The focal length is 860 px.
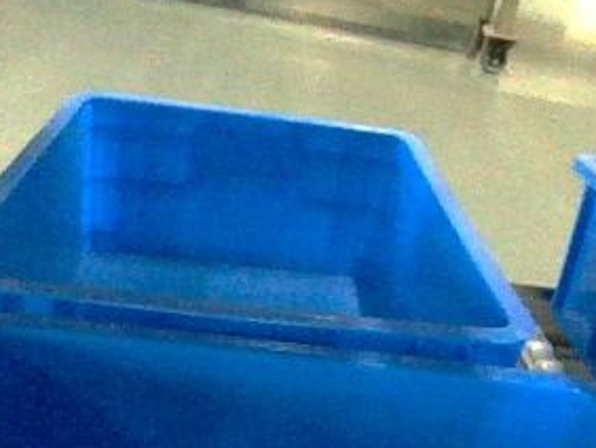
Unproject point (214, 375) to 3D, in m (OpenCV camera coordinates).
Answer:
(-0.040, 0.072, 0.400)

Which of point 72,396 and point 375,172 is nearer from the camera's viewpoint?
point 72,396

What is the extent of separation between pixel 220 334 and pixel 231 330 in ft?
0.052

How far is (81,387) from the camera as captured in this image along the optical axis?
15.62 inches

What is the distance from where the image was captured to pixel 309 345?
0.409 metres

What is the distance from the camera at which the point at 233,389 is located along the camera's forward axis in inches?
15.85

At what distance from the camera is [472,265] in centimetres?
54.3

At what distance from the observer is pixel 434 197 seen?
666 millimetres

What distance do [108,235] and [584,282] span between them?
1.512 feet

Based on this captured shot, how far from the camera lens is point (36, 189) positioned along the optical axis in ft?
2.055

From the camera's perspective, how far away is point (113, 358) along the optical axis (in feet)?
1.290

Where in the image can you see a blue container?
[271,438]

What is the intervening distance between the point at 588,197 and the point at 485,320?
36.8 cm

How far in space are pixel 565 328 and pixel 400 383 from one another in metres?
0.501

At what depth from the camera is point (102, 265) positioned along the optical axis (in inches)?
31.94

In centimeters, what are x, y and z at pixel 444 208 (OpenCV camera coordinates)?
(10.8, -1.1, 63.4)
